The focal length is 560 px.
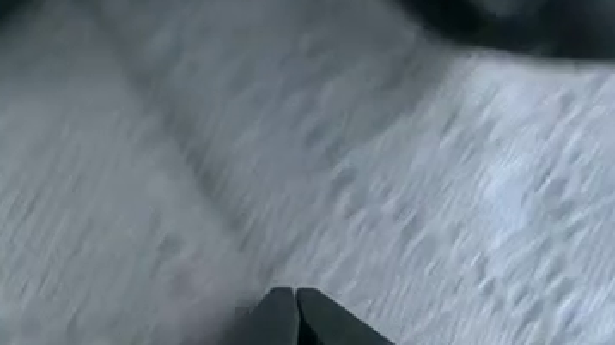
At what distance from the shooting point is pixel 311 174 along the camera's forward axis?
0.406 feet

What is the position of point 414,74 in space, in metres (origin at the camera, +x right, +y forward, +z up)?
(0.025, 0.136, 0.023)

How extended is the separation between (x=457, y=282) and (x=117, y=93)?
0.09 meters

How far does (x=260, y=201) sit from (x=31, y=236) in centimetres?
4.6

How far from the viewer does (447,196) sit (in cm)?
13.4

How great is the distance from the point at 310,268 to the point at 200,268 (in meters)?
0.02

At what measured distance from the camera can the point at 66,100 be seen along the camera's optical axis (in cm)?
11.1

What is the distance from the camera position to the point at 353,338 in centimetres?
8.0

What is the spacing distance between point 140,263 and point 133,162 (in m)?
0.02

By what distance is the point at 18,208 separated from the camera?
10.2 cm

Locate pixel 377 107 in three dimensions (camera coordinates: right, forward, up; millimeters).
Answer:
(16, 132, 15)

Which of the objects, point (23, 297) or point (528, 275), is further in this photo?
point (528, 275)

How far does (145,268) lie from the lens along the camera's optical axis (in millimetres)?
109

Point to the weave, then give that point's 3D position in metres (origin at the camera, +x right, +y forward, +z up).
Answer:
(474, 236), at (0.039, 0.135, -0.015)

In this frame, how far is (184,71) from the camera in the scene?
11.9 cm

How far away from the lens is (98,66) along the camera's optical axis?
11.5 cm

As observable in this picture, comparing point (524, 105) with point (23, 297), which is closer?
point (23, 297)
